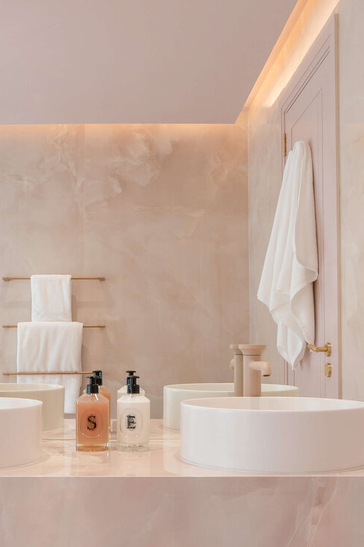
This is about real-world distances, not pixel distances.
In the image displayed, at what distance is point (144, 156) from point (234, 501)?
3.41ft

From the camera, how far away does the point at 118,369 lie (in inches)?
80.2

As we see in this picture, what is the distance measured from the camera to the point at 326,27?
2.23m

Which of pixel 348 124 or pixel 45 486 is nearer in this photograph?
pixel 45 486

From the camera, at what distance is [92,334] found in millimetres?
2038

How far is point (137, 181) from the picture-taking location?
2.12m

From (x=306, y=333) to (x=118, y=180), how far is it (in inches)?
26.7

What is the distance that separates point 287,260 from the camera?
7.09ft

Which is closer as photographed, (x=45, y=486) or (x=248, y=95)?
(x=45, y=486)

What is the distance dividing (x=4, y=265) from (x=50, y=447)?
1.74 ft

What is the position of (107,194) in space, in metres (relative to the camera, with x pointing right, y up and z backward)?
(-0.21, 0.21, -2.11)

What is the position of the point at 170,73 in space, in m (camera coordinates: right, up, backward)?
(-0.04, 0.54, -2.17)

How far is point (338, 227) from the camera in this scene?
2.21m

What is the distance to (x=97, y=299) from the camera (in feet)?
6.73

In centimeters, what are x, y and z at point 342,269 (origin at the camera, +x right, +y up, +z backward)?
(45, 0, -220)

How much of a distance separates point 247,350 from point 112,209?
541 mm

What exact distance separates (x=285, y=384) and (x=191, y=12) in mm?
1063

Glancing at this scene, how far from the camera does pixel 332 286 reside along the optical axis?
218 cm

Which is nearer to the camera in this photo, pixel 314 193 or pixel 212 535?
pixel 212 535

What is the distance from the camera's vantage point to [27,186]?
209cm

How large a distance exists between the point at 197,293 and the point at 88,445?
54 centimetres
